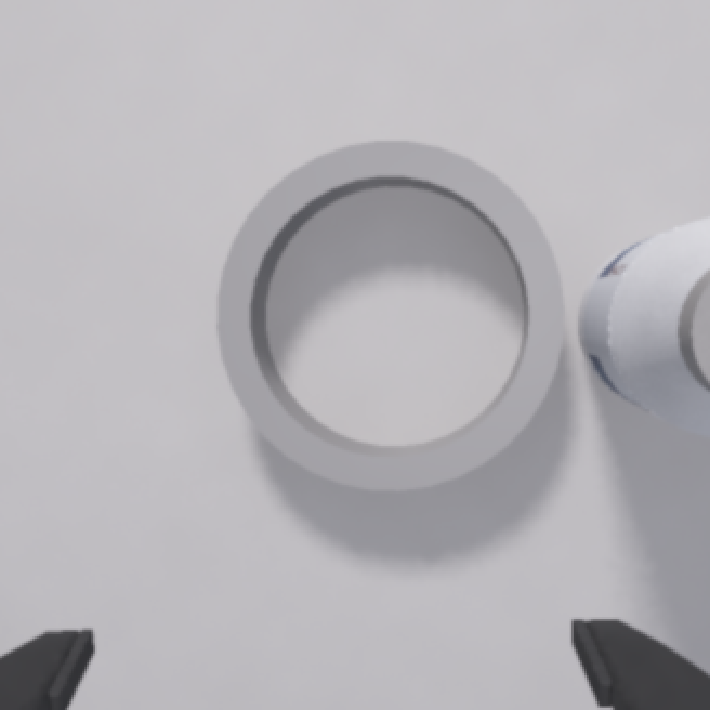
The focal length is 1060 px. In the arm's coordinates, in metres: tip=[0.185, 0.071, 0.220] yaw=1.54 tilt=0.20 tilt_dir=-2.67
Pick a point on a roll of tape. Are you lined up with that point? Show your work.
Roll of tape: at (265, 256)
Going straight down, the gripper lands at: (393, 479)
Gap right in the image: about -0.032 m
Gap up in the image: about 0.066 m
Image right, in the arm's axes = (cos(yaw), sin(yaw)) = (cos(1.54), sin(1.54)) = (0.031, 1.000)
Image up, in the arm's axes = (-sin(yaw), cos(yaw)) = (-1.000, 0.031)
Move = gap right * image right + gap up * image up = -0.032 * (0.031, 1.000) + 0.066 * (-1.000, 0.031) = (-0.067, -0.030) m
Goal = tip + move = (0.185, 0.071) + (-0.067, -0.030) = (0.118, 0.041) m
Length of the move = sqrt((-0.067)^2 + (-0.030)^2) = 0.073 m
Lined up (within 0.02 m)? 0.073 >= 0.02, so no
